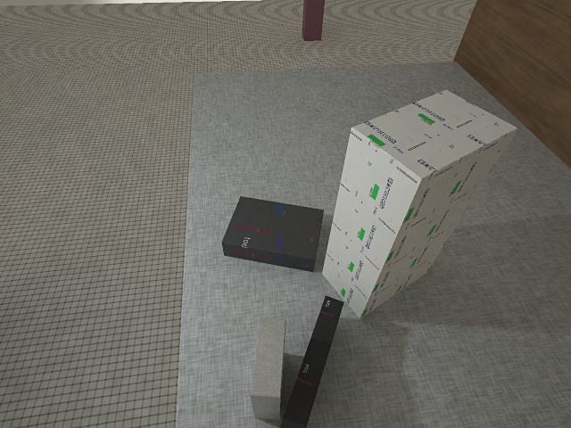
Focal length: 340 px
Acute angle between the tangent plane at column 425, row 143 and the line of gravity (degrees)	90°
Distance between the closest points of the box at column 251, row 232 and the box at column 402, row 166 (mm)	13 mm
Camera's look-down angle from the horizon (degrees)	49°
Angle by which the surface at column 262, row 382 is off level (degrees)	0°
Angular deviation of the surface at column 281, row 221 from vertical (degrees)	90°
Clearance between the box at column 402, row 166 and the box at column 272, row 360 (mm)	108 mm
